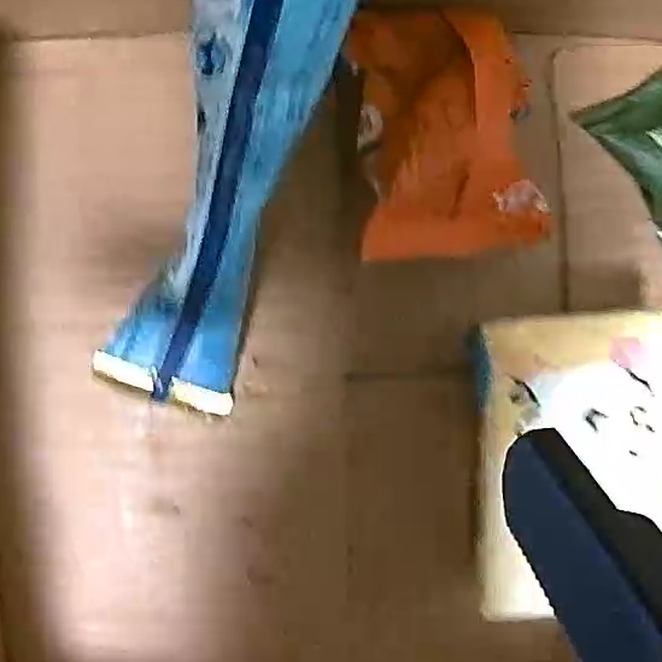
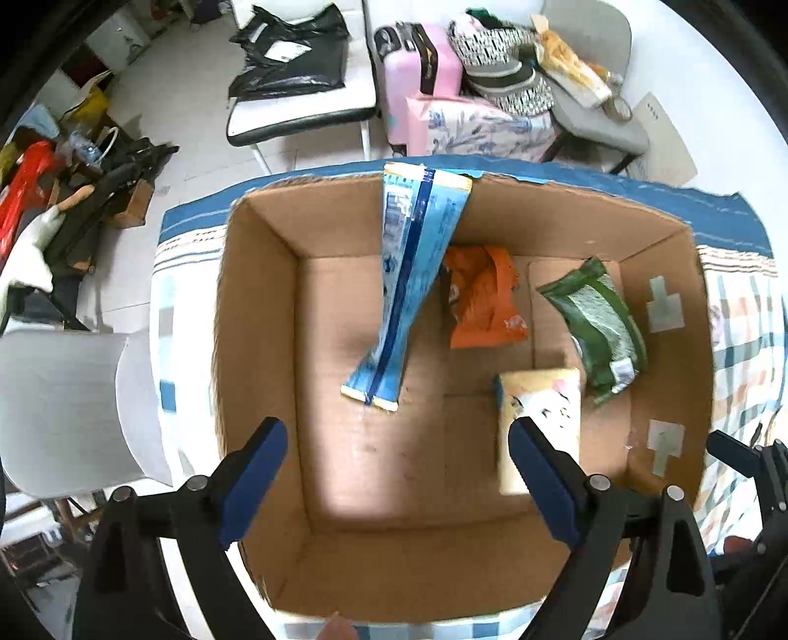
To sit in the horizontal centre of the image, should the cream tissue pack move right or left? left
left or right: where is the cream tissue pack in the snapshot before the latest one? right
